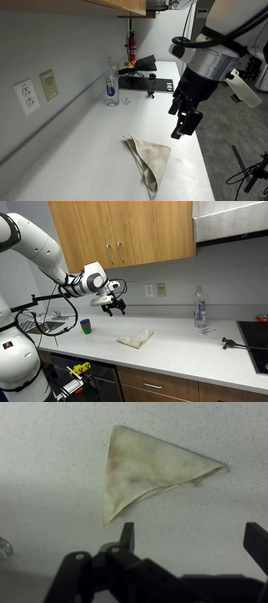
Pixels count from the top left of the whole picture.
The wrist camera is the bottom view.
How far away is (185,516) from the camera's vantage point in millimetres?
415

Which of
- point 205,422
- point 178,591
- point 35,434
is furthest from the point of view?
point 35,434

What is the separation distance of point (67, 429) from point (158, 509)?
0.734ft

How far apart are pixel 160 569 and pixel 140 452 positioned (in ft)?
0.924

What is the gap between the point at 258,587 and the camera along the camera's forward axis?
0.278ft

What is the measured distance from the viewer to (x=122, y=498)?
1.344 feet

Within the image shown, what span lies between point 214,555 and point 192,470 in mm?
227

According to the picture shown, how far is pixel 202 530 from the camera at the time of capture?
42.6 centimetres

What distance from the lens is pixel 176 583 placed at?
8.2 centimetres

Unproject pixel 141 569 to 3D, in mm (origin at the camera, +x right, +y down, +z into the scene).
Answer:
(3, 30, 92)

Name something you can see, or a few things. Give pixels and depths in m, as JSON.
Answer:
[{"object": "off-white fabric table cloth", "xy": [148, 465], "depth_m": 0.358}]

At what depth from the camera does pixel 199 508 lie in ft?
1.311

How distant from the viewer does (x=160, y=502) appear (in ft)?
1.339

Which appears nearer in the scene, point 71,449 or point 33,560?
point 71,449

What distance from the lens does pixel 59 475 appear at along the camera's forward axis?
0.422 m

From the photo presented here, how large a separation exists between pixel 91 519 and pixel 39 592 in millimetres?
290

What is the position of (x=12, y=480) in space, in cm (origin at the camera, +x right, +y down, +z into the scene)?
(-25.5, -4.6, 45.3)

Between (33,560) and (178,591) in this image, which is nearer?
(178,591)
